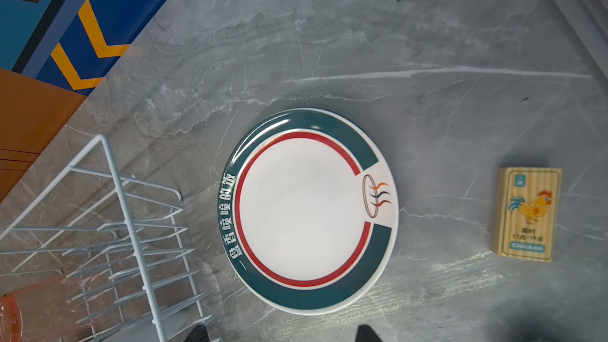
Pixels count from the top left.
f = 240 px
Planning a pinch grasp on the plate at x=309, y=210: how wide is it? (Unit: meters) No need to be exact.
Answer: 0.18 m
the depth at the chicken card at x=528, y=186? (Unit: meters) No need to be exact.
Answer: 0.17 m
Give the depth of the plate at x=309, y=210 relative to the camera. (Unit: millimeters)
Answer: 236 mm
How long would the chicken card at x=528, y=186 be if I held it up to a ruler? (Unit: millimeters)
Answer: 59 mm
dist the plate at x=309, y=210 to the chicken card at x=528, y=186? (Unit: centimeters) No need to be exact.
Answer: 16 cm
